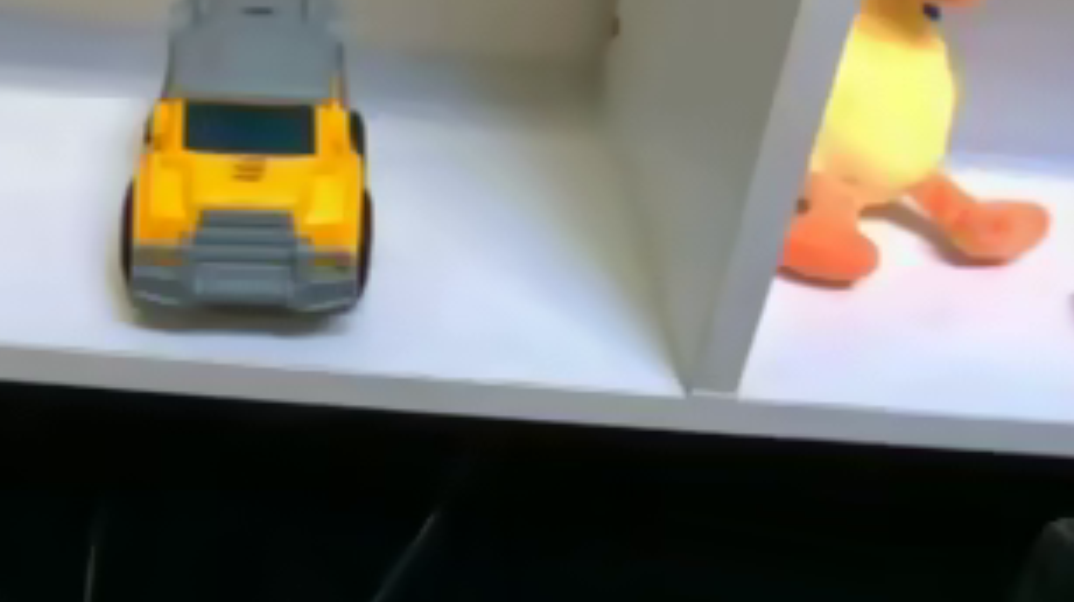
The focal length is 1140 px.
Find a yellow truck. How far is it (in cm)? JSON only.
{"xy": [250, 201], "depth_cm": 27.1}
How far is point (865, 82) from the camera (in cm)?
34.0
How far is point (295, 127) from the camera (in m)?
0.28
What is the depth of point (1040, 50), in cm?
40.7
